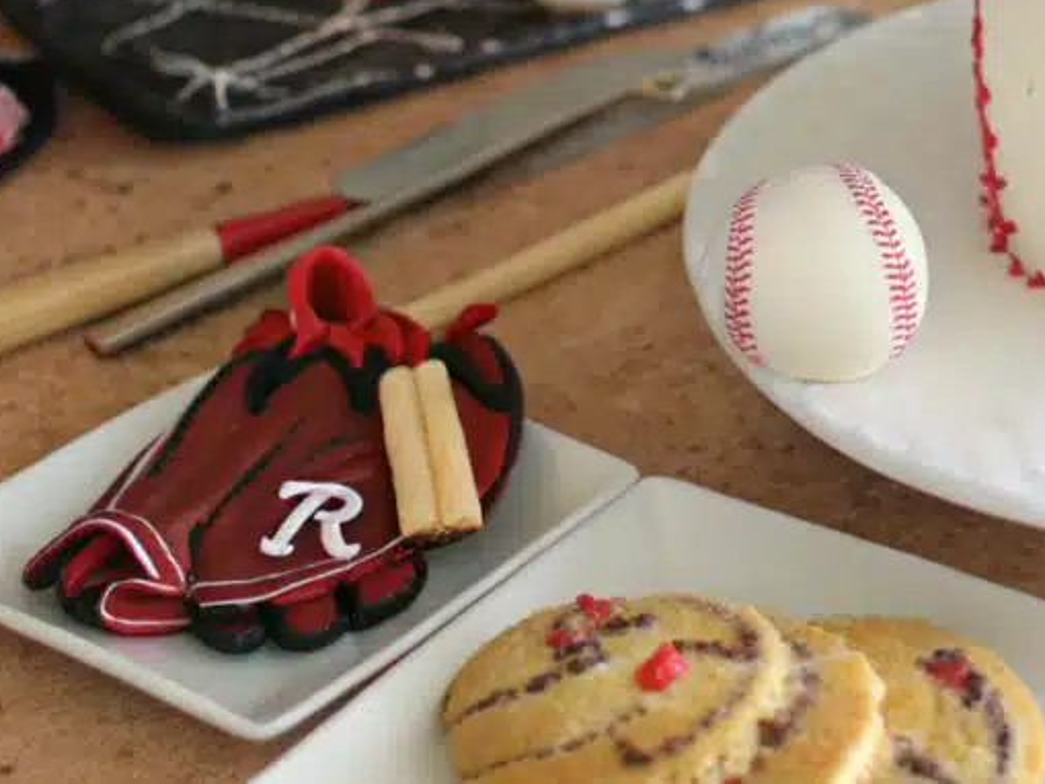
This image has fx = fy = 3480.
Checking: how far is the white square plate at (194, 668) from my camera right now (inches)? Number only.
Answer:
36.8
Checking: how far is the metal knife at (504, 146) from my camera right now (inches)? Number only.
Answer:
47.1
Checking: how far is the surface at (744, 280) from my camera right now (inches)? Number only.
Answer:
37.9
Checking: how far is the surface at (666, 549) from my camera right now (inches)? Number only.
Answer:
37.8
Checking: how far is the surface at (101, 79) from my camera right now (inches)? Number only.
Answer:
50.0
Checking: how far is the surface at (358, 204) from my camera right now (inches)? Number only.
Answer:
46.1
